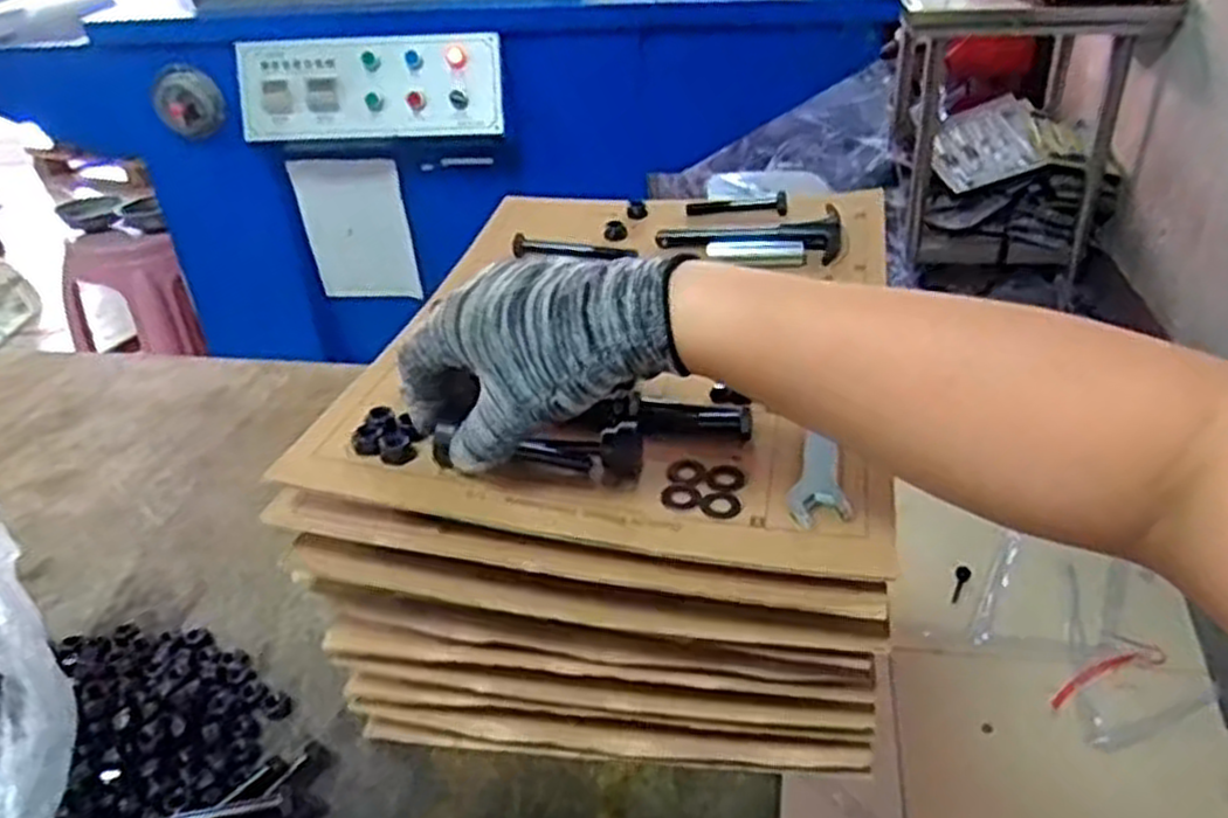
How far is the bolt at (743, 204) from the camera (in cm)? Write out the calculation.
Opposite edges: (686, 205), (788, 203)
Physical span ≈ 7.7 cm
Apparent span = √((788 - 686)² + (205 - 203)²) = 102 px
Focal length ≈ 920 px
Distance from the camera = focal length × physical span / apparent span = 920 × 7.7 / 102 = 69.5 cm
